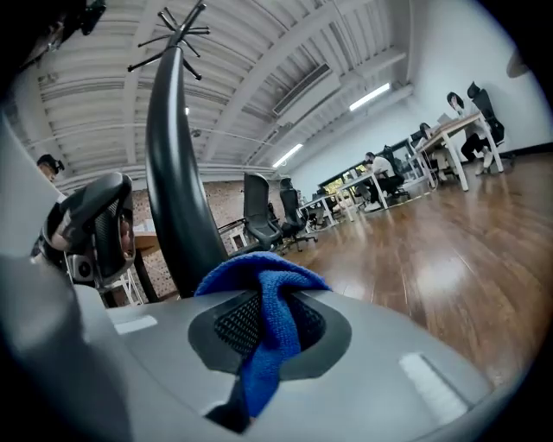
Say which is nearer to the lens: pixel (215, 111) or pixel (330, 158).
pixel (215, 111)
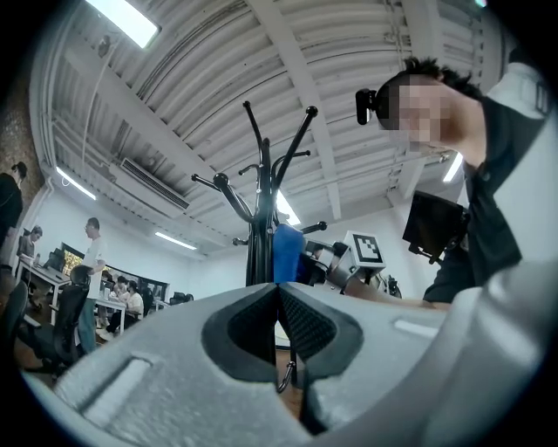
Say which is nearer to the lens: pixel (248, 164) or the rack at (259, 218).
the rack at (259, 218)
